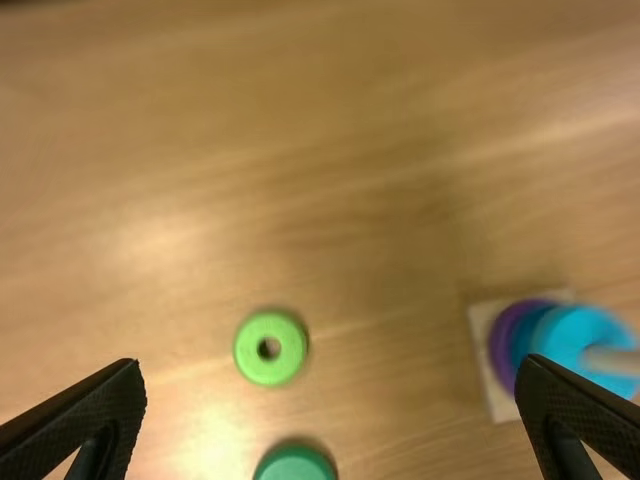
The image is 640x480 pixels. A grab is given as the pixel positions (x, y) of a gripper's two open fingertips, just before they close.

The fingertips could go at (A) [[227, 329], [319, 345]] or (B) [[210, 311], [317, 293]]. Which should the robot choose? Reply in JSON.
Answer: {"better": "A", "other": "slips"}

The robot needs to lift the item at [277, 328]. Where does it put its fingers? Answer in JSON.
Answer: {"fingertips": [[242, 309], [300, 388]]}

